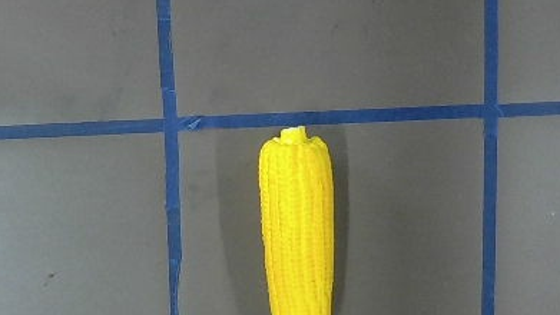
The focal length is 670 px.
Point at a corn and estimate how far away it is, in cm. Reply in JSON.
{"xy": [297, 246], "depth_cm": 45.4}
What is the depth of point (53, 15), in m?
0.472
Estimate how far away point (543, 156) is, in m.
0.493
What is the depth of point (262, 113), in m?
0.485
